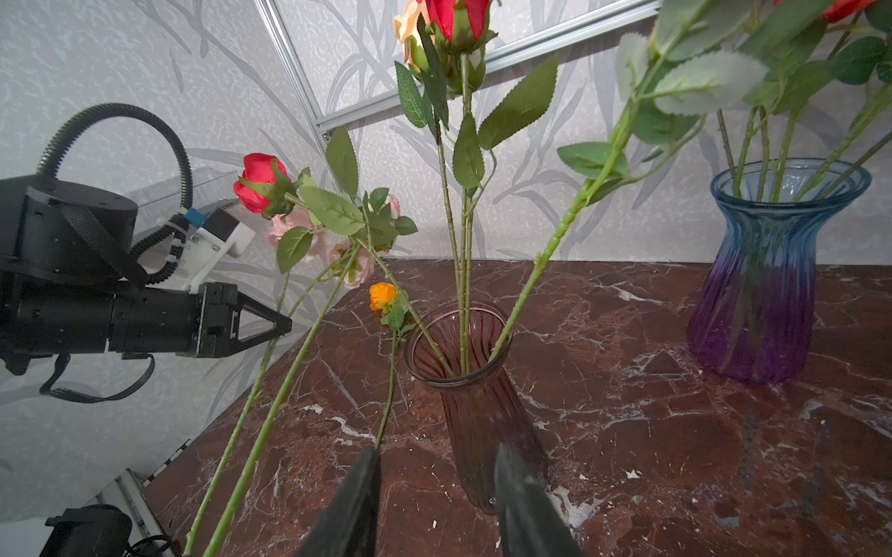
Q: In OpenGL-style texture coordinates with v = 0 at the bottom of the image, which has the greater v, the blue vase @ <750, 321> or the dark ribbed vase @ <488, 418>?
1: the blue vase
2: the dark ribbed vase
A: 1
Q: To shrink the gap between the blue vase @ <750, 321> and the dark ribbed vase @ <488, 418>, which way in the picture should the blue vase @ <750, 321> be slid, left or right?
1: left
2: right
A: 1
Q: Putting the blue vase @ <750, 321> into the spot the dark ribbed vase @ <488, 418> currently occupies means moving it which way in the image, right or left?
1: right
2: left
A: 2
